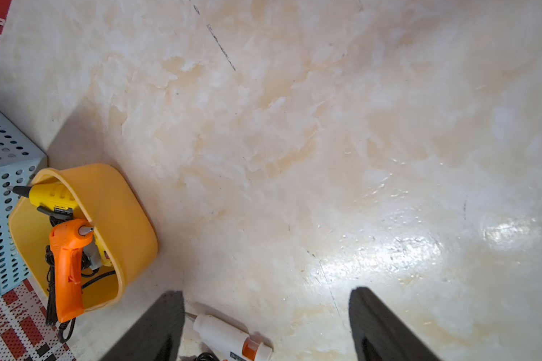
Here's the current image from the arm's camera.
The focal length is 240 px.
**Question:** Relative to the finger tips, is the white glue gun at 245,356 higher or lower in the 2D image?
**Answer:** In the 2D image, the white glue gun at 245,356 appears lower than the finger tips.

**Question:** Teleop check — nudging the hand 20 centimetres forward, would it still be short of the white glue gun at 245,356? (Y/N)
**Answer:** N

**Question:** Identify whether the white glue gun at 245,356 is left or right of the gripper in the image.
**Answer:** The answer is left.

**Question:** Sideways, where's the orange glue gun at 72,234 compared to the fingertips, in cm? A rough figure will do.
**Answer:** 21 centimetres to the left or so.

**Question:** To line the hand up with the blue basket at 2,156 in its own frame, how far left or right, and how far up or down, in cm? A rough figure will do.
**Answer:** Shift 37 centimetres to the left and 5 centimetres down.

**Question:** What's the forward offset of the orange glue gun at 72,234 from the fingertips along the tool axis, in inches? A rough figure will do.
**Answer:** 6 inches or so.

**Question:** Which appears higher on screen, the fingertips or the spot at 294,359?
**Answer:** The fingertips are higher in the image.

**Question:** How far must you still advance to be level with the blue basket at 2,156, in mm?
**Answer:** 247 millimetres forward.

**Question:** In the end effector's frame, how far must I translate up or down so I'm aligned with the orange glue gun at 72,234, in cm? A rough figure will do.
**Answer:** It's 9 centimetres down.

